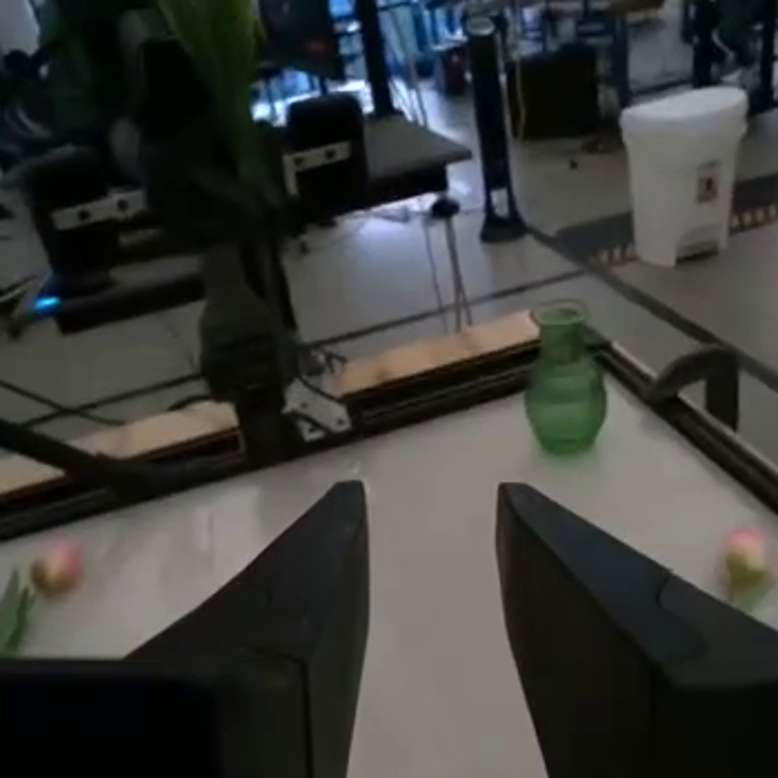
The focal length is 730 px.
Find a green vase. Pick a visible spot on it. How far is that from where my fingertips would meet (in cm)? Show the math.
Where the fingertips would meet: at (439, 512), depth ≈ 10.9 cm
Green vase: at (563, 385), depth ≈ 63.3 cm
Forward = object depth - fingertip depth = 63.3 - 10.9 = 52.4 cm
Right of the fingertips ≈ 15.9 cm
Down from the fingertips ≈ -2.1 cm
Distance = √(forward² + right² + down²) = √(52.4² + 15.9² + (-2.1)²) = 54.8 cm
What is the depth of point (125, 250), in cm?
40.1
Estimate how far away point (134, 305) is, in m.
1.147
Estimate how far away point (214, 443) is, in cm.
79.1
